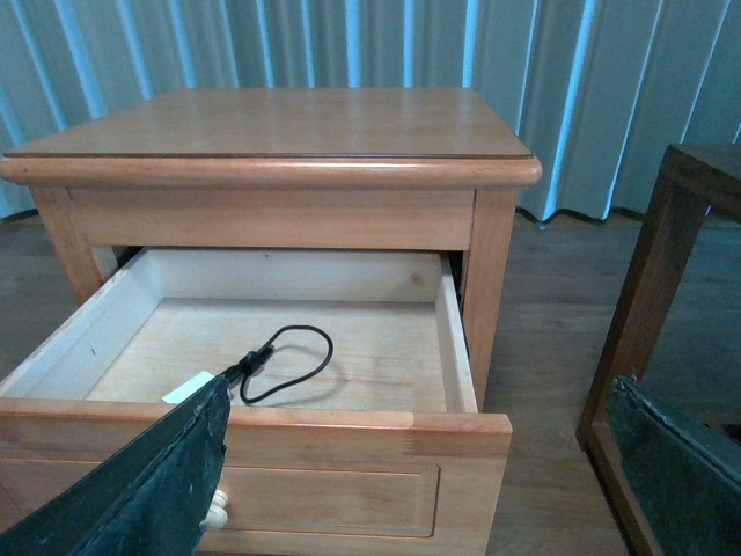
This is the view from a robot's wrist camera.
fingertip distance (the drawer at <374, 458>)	191 millimetres
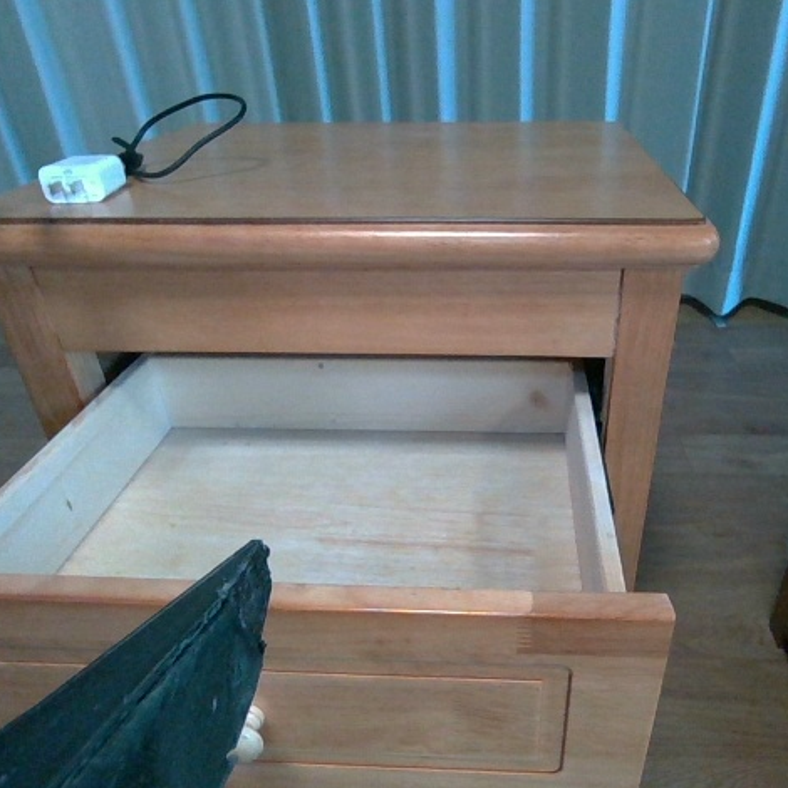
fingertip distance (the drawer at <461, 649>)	188 millimetres
